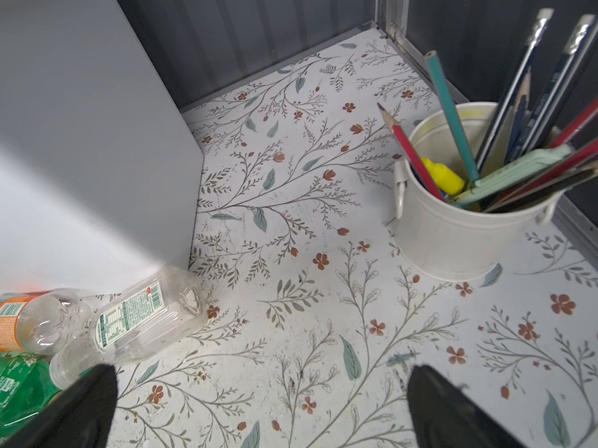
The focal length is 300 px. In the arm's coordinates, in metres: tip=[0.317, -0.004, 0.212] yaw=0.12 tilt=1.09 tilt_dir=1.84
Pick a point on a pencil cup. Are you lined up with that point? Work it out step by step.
Pencil cup: pixel (452, 241)
Going straight down, the gripper lands at: (325, 410)
Error right in the image ≈ 0.112 m
Error up in the image ≈ 0.093 m
Image right, in the arm's axes = (cos(yaw), sin(yaw)) = (cos(0.12), sin(0.12)) = (0.993, 0.120)
Image up, in the arm's axes = (-sin(yaw), cos(yaw)) = (-0.120, 0.993)
Move = error right × image right + error up × image up = 0.112 × (0.993, 0.120) + 0.093 × (-0.120, 0.993) = (0.100, 0.106) m
New position = tip + move = (0.317, -0.004) + (0.100, 0.106) = (0.417, 0.102) m
Length of the move = √(0.100² + 0.106²) = 0.146 m
Lined up (within 0.02 m)? 0.146 ≥ 0.02, so no
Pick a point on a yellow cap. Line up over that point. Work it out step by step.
Yellow cap: pixel (449, 182)
Going straight down, the gripper lands at: (325, 410)
Error right in the image ≈ 0.123 m
Error up in the image ≈ 0.138 m
Image right, in the arm's axes = (cos(yaw), sin(yaw)) = (cos(0.12), sin(0.12)) = (0.993, 0.120)
Image up, in the arm's axes = (-sin(yaw), cos(yaw)) = (-0.120, 0.993)
Move = error right × image right + error up × image up = 0.123 × (0.993, 0.120) + 0.138 × (-0.120, 0.993) = (0.106, 0.152) m
New position = tip + move = (0.317, -0.004) + (0.106, 0.152) = (0.423, 0.148) m
Length of the move = √(0.106² + 0.152²) = 0.185 m
Lined up before moving (within 0.02 m)? 0.185 ≥ 0.02, so no
